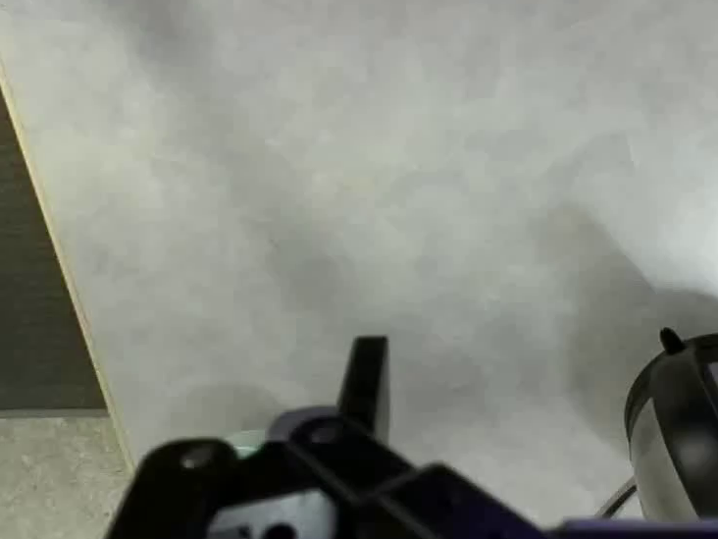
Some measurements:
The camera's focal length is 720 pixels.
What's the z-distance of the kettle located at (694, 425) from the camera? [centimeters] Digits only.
39.0

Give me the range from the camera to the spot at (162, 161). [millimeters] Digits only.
638

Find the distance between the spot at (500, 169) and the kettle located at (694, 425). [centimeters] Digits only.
25.4

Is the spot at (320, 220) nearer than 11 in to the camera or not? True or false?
false

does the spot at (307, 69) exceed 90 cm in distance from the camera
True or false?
false

